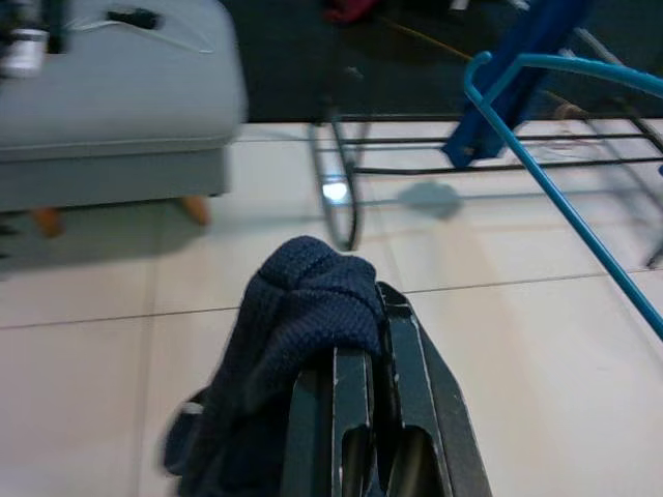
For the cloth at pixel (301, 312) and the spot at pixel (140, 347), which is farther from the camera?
the spot at pixel (140, 347)
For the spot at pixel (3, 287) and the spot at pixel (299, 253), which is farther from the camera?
the spot at pixel (3, 287)
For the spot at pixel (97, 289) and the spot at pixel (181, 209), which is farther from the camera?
the spot at pixel (181, 209)
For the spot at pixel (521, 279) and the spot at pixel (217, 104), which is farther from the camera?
the spot at pixel (521, 279)
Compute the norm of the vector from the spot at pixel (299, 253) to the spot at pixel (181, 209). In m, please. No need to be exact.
~1.02 m
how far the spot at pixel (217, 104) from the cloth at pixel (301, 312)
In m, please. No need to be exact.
~0.79 m
